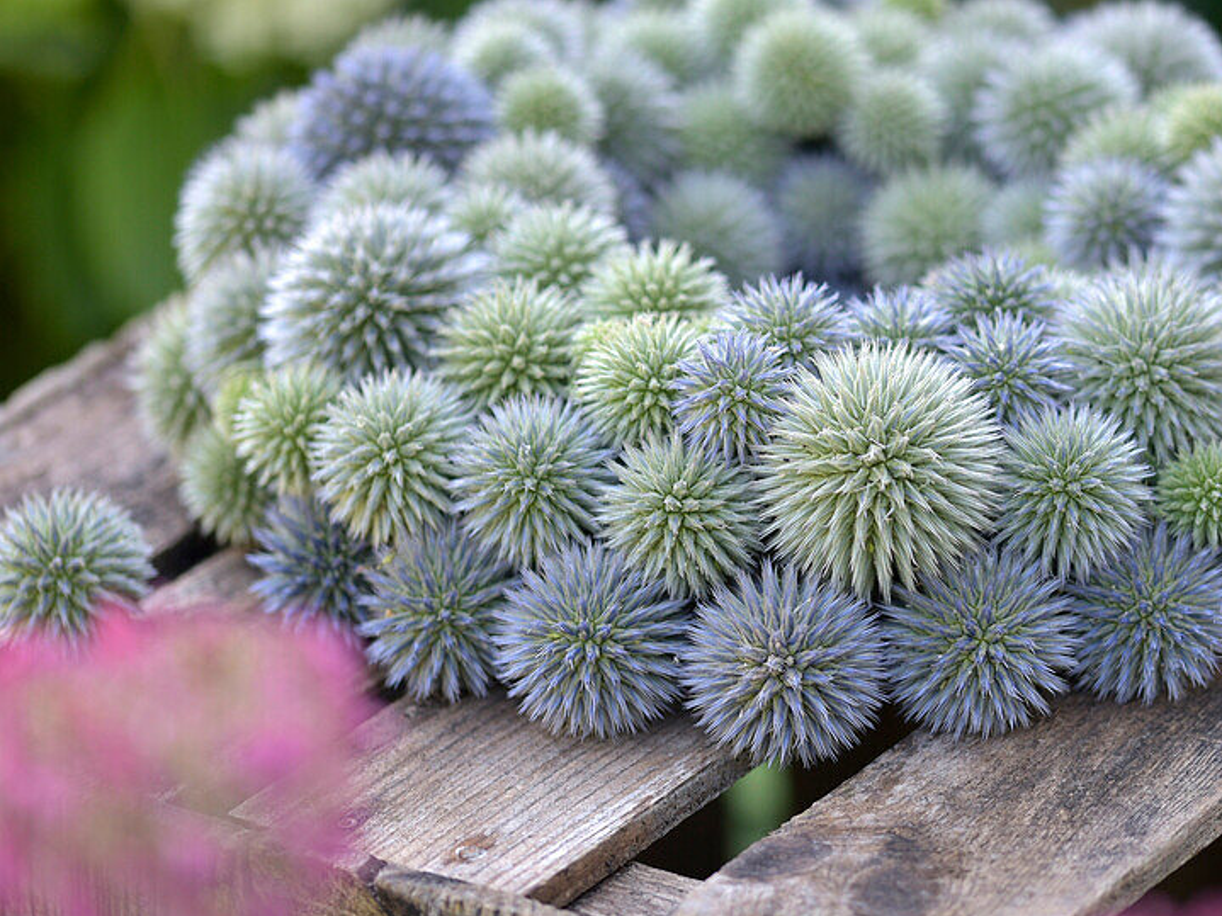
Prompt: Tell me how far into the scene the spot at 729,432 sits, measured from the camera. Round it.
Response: It's roughly 61 centimetres from the lens.

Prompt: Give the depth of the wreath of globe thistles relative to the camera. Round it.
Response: I'd say 62 centimetres.

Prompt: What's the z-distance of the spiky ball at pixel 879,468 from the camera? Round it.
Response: It's 59 centimetres away.

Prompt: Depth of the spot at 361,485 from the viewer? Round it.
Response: Roughly 62 centimetres from the viewpoint.

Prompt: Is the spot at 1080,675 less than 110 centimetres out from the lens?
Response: yes

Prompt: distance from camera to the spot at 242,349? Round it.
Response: Somewhere near 66 centimetres.

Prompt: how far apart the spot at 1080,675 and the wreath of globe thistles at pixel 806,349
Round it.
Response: About 8 centimetres apart.

